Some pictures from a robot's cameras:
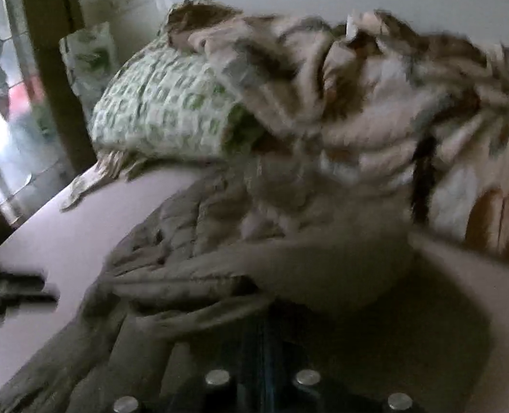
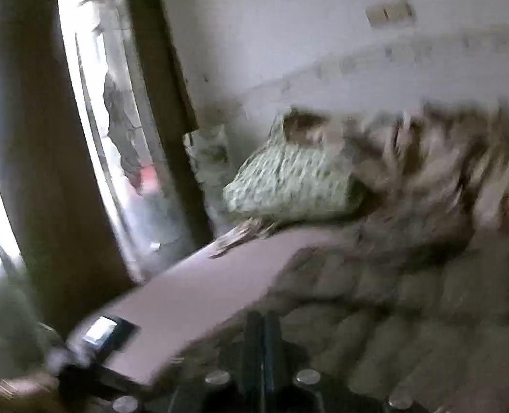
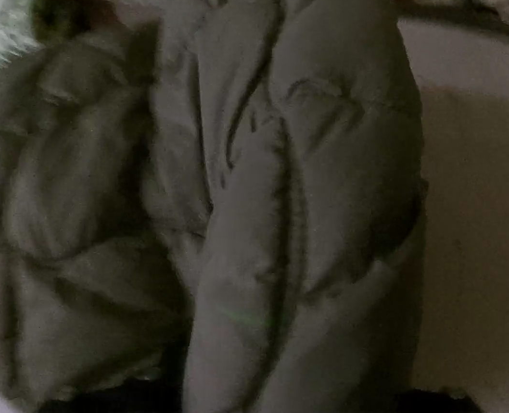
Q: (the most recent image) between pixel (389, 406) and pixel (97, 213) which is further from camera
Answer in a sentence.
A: Pixel (97, 213) is more distant.
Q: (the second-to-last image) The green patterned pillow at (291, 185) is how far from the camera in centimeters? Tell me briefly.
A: Roughly 89.1 centimetres.
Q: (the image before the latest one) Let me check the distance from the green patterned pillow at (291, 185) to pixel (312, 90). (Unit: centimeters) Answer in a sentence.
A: I get 49.5 centimetres.
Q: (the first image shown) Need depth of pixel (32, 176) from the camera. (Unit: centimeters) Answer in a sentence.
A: The camera is 89.8 centimetres from pixel (32, 176).
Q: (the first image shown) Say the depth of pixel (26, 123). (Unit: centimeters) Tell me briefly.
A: Estimated at 82.6 centimetres.
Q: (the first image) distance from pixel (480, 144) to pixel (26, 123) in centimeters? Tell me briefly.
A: About 129.8 centimetres, straight-line.
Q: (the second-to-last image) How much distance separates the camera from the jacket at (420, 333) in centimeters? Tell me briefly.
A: Looks like 34.5 centimetres.
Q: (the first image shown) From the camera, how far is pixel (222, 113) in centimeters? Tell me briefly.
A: Maybe 48.1 centimetres.
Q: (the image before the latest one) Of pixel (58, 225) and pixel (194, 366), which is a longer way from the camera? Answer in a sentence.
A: Pixel (58, 225) is further away.
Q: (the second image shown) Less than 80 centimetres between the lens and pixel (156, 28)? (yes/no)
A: no
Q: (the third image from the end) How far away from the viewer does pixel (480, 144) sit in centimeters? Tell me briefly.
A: Looks like 35.0 centimetres.
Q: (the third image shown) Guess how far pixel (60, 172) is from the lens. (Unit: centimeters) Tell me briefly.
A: Close to 12.6 centimetres.
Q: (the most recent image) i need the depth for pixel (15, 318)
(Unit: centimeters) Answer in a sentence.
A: I'd say 11.3 centimetres.
